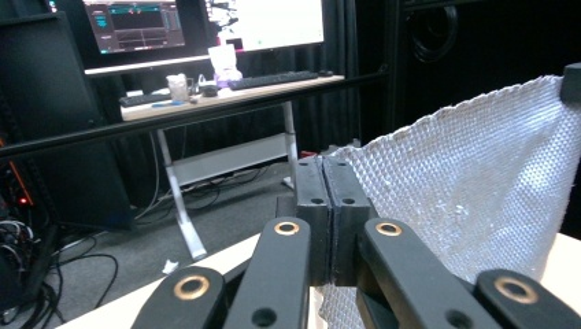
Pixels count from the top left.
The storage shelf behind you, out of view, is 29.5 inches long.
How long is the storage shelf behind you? 29.5 inches
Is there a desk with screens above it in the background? Yes, a desk stands in the background with screens above it.
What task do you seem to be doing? You seem to be holding and manipulating a silvery, flexible sheet, perhaps to spread or fold it.
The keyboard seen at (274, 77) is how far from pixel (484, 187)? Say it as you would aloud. One hundred forty centimetres
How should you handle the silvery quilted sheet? Grip it by the edge and move gently.
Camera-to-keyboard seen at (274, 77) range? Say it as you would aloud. One hundred fifty-one centimetres
